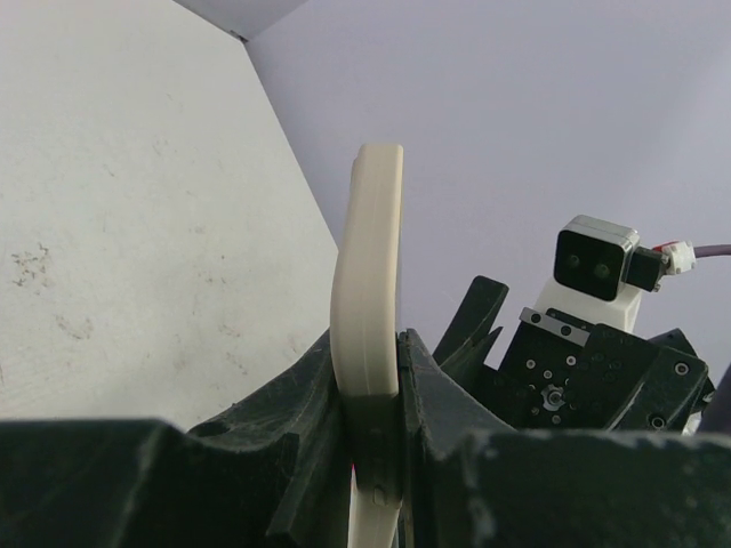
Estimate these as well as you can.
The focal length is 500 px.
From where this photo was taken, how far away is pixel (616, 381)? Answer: Maybe 26 centimetres.
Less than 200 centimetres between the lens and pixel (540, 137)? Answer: yes
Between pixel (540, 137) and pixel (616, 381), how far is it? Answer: Best guess: 58 centimetres.
